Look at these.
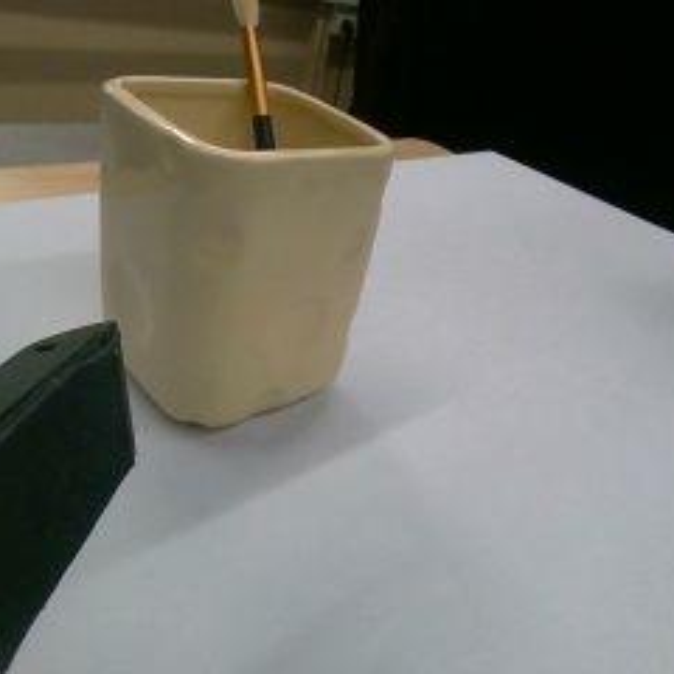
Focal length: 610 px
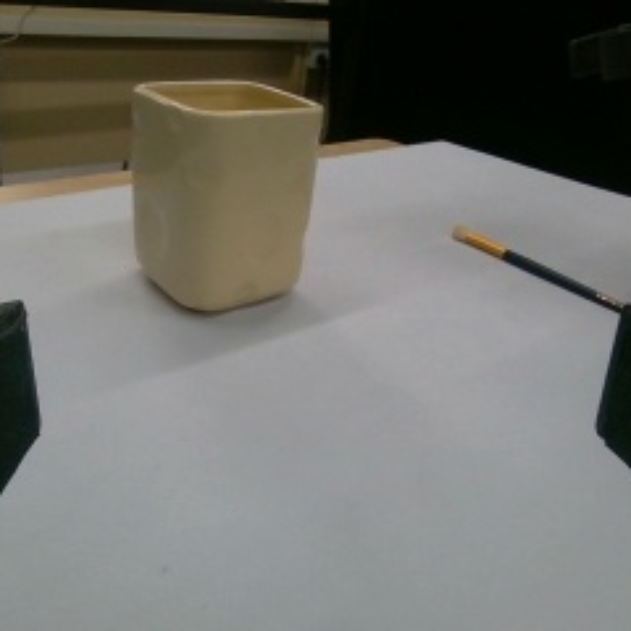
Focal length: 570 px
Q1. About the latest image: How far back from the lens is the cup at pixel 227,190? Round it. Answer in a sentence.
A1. The photo places the cup at pixel 227,190 at a depth of 28 centimeters.

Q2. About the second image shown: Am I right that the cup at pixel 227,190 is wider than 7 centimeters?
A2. Yep.

